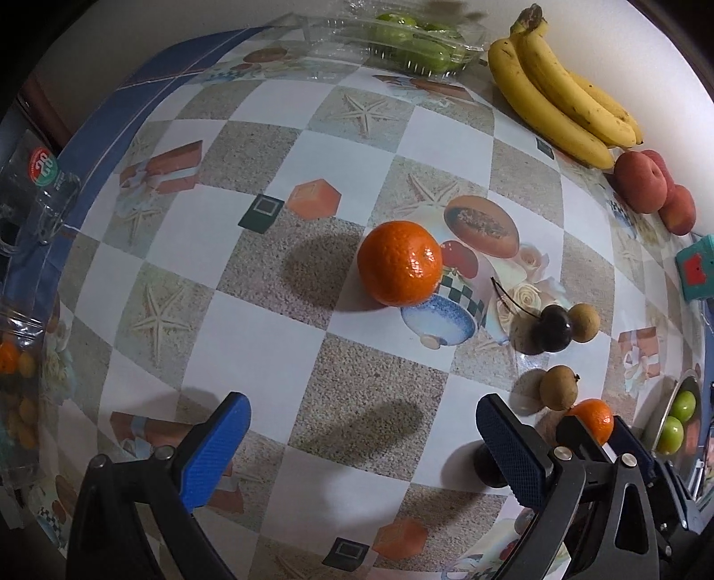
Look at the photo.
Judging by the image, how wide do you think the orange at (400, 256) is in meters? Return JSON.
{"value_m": 0.038}
